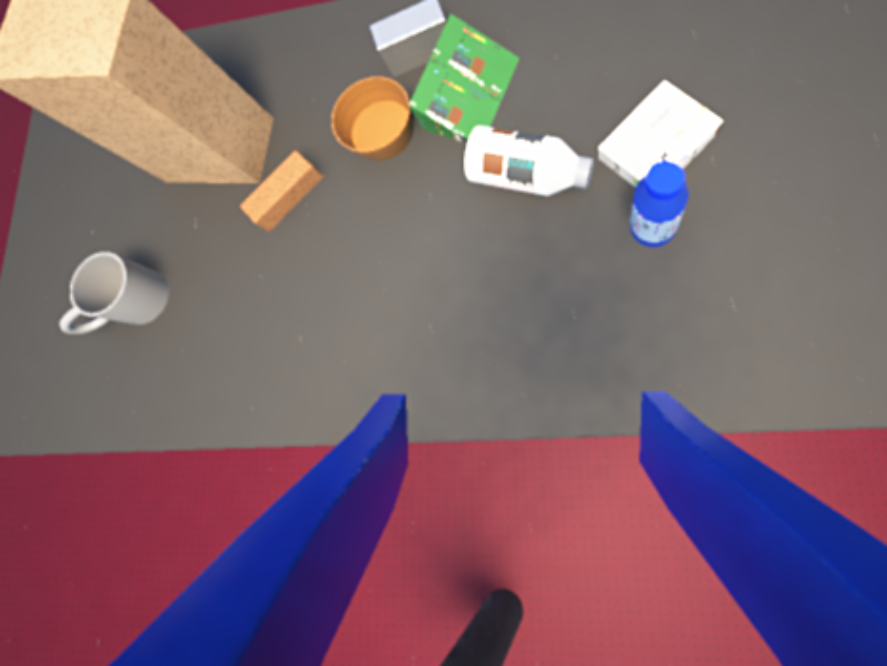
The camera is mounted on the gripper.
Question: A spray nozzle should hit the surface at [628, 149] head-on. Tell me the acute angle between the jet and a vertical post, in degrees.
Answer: approximately 0°

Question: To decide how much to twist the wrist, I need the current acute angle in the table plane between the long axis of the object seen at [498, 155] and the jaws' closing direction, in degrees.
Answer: approximately 17°

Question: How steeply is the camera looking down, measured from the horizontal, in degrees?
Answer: approximately 71°

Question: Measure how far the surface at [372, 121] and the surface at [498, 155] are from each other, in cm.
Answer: approximately 19.1 cm

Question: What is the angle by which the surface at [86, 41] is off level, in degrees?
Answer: approximately 0°

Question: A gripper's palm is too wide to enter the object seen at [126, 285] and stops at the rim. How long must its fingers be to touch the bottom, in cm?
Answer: approximately 5.8 cm

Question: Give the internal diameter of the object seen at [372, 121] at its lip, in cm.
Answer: approximately 8.9 cm

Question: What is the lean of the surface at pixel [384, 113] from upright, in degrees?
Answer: approximately 90°

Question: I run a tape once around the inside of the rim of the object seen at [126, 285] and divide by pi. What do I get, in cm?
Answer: approximately 6.7 cm

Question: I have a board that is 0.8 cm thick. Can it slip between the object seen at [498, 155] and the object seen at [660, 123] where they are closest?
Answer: yes

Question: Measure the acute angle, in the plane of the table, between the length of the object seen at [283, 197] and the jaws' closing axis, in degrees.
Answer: approximately 44°

